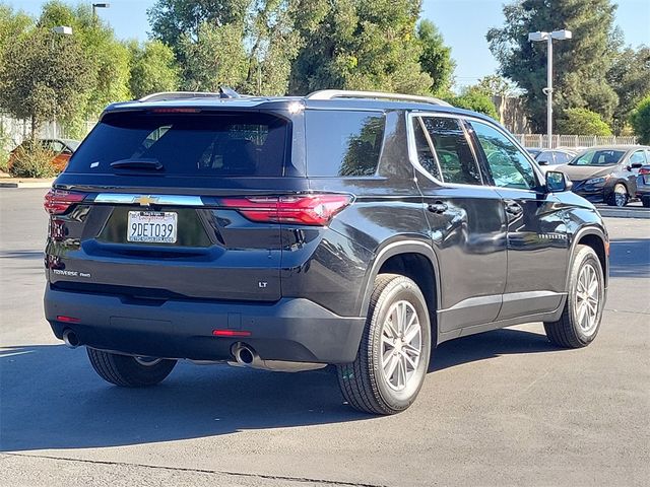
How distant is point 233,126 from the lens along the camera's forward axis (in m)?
5.77

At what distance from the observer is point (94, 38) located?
1654 inches

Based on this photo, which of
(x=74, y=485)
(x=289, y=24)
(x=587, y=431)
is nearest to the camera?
(x=74, y=485)

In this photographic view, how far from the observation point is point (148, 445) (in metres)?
5.54

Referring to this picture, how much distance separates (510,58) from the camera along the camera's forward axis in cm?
7225

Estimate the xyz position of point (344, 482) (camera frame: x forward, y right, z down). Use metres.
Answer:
(4.89, 0.09, 1.14)

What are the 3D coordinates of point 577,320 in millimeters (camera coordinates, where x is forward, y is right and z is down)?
(8016, 1977, 601)

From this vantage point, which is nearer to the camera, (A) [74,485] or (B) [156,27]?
(A) [74,485]

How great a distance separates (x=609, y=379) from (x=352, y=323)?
7.67 ft

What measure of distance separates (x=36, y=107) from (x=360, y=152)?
106 ft

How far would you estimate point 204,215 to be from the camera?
556cm

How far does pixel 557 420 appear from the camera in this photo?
6004mm

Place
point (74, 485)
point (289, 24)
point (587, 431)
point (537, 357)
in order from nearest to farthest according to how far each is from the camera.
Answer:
point (74, 485), point (587, 431), point (537, 357), point (289, 24)

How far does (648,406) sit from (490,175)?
6.29ft

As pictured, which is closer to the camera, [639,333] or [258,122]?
[258,122]

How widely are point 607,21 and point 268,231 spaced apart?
225ft

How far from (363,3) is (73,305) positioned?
48.0 meters

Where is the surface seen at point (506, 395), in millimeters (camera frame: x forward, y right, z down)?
(6629, 1175, 984)

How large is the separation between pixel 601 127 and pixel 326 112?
197ft

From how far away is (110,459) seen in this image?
530cm

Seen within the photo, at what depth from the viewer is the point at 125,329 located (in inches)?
224

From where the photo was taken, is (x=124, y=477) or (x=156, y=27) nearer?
(x=124, y=477)

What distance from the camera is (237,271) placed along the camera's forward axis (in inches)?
214
